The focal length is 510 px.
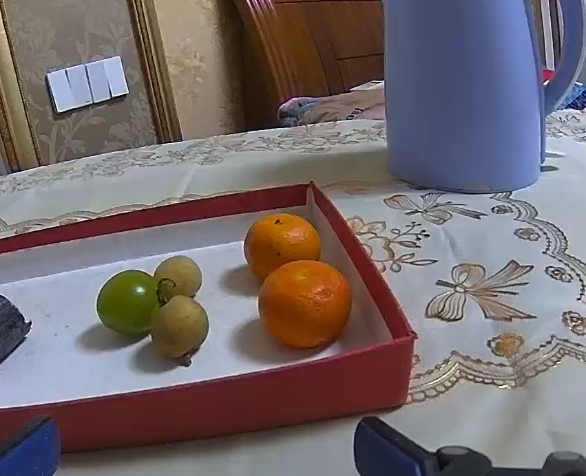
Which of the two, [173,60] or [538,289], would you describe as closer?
[538,289]

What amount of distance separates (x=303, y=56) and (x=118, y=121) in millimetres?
518

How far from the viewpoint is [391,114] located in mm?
455

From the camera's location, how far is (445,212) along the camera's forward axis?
1.215 ft

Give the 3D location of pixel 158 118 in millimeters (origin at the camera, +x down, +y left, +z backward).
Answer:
(-280, 302, -1134)

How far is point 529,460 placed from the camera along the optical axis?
6.29 inches

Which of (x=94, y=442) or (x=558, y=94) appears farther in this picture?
(x=558, y=94)

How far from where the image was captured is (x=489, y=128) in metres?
0.397

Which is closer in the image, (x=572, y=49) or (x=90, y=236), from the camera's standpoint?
(x=90, y=236)

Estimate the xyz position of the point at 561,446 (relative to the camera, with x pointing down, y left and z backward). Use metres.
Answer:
(0.073, -0.104, -0.163)

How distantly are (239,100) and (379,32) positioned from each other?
534mm

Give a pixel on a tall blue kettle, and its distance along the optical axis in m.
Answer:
(463, 62), 0.385 m

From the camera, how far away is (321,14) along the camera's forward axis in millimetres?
1358

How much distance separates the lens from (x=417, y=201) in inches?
15.57

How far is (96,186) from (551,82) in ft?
1.570

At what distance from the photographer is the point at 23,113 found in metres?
0.906

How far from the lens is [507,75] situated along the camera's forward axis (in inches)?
15.17

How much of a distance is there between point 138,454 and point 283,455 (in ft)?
0.188

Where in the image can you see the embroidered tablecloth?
[531,413]
